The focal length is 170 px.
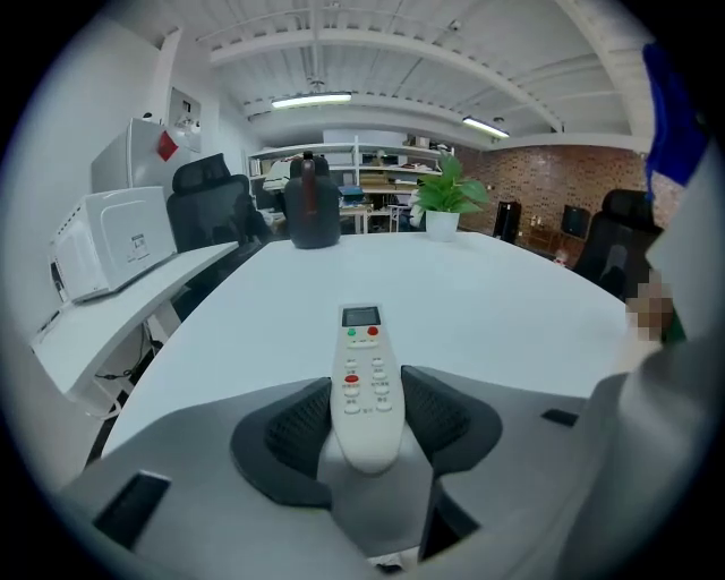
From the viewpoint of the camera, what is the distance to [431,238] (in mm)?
476

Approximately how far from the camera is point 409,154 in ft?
9.411

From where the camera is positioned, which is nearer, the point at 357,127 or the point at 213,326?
the point at 213,326

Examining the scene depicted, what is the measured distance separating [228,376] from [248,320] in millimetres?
77

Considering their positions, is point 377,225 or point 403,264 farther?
point 377,225

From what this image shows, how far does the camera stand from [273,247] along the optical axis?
0.444 meters

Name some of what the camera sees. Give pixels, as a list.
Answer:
- brick wall (532,187)

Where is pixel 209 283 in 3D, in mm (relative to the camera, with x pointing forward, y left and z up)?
(405, 465, 6)

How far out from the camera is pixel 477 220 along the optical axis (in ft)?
13.637

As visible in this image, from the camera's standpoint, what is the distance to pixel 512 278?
0.258 m

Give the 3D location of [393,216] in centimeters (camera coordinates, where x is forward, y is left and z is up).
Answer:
(295.0, -51.7, 125.4)

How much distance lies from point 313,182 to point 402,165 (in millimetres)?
3268

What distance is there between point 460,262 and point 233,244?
0.660 metres

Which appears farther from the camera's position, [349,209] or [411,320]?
[349,209]

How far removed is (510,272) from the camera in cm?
27.9

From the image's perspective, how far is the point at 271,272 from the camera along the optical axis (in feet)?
0.954

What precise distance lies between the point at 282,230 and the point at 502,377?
269.4 centimetres

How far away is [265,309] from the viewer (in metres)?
0.191
